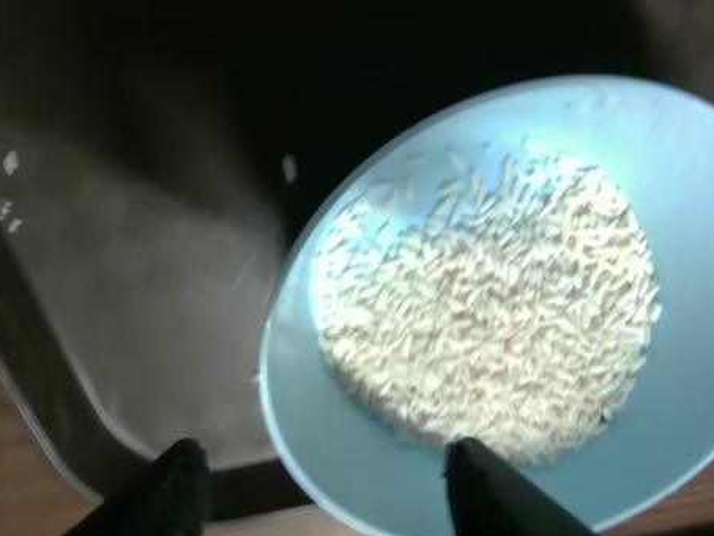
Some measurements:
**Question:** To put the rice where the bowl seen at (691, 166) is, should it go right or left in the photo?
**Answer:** right

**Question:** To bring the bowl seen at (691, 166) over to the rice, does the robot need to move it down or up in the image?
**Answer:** down

